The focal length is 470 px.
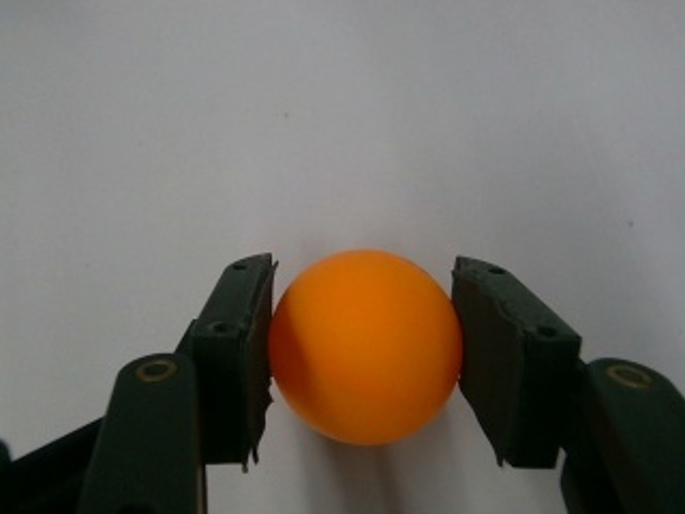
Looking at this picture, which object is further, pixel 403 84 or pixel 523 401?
pixel 403 84

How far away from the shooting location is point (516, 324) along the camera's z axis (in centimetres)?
6.8

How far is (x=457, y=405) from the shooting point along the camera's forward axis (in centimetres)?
11.8

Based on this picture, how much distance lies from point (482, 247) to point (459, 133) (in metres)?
0.036

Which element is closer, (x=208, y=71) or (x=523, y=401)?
(x=523, y=401)

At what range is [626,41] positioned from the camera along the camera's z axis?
0.497 feet

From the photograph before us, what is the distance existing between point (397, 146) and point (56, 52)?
0.394ft

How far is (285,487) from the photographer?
113 mm

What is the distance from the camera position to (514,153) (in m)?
0.139

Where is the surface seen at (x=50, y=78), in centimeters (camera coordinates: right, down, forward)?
(-9.8, -6.0, 14.9)

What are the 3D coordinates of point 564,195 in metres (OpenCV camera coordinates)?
(0.062, -0.017, 0.134)

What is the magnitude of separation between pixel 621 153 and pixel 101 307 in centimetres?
15.5

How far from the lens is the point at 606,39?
0.152 m

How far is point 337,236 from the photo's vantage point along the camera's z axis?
5.18 inches

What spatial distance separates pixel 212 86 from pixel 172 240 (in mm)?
53

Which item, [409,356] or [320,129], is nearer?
[409,356]

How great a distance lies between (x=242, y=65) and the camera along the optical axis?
15.0 cm
